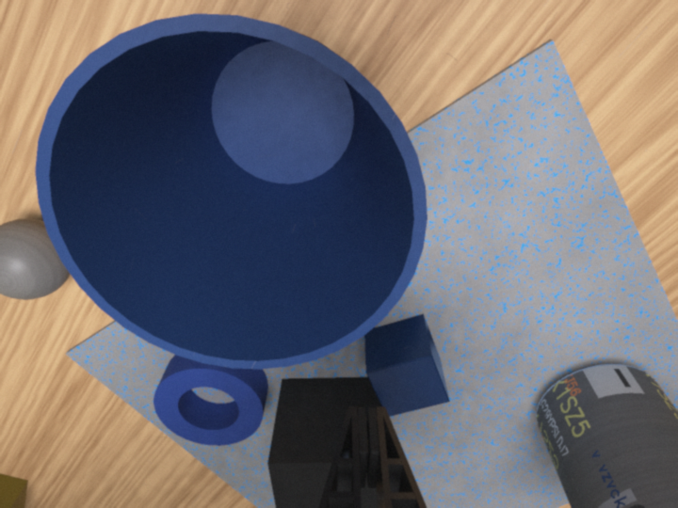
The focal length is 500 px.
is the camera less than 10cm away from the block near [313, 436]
no
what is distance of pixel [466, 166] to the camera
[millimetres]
210mm
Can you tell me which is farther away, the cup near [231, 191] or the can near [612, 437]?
the can
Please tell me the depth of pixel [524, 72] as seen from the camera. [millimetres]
190mm
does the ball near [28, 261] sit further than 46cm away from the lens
no
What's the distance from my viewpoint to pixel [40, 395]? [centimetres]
28.8cm
